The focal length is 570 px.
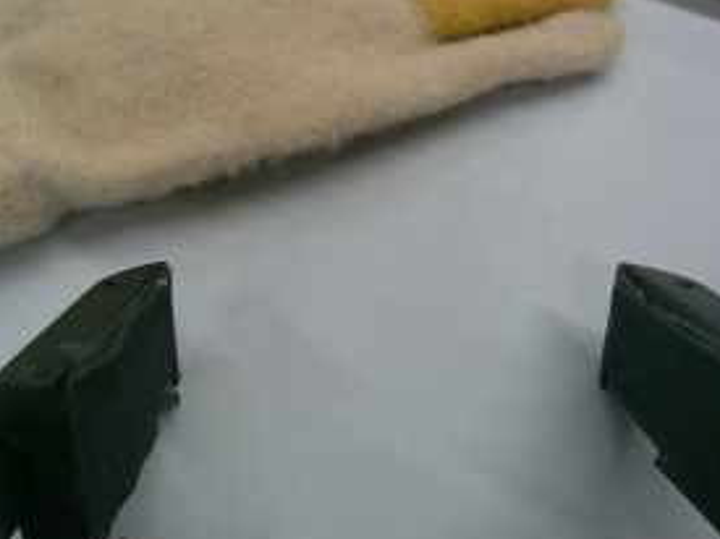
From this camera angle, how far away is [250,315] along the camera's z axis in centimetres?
11.1

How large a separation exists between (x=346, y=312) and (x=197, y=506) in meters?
0.044

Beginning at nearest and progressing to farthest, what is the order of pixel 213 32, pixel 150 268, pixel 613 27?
pixel 150 268, pixel 213 32, pixel 613 27

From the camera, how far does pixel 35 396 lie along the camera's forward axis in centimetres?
5.8

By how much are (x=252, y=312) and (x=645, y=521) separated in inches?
3.10

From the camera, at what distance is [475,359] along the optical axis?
109 millimetres

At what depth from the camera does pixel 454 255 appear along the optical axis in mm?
119

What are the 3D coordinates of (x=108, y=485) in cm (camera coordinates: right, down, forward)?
(-3.0, 2.6, 6.6)

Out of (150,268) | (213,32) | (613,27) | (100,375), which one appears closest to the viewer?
(100,375)

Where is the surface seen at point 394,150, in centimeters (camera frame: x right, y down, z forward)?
(0.8, -2.7, 13.0)

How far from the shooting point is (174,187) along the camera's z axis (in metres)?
0.108

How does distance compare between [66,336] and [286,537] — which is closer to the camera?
[66,336]

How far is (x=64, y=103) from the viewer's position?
0.349 feet

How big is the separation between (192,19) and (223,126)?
0.93 inches

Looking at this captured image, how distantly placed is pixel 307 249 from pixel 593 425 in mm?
64

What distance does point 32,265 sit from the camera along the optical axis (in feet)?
0.373

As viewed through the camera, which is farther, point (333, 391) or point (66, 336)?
point (333, 391)

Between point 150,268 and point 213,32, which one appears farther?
point 213,32

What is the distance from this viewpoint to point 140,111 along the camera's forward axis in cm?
10.7

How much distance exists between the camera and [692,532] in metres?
0.097

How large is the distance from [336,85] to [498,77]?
4.0 centimetres

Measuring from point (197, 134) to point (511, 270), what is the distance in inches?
2.69

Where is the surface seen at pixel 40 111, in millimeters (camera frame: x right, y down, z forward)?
(-61, -30, 106)
